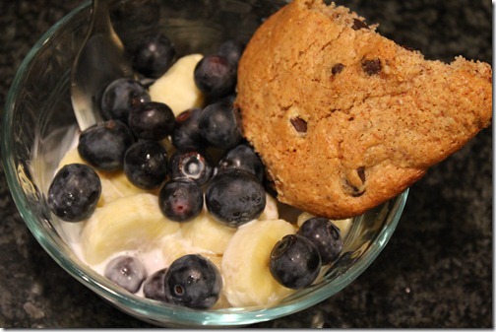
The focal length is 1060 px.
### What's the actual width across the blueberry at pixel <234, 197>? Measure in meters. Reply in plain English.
Roughly 0.017 m.

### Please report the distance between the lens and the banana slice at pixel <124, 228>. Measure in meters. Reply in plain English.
I'd say 0.306 m.

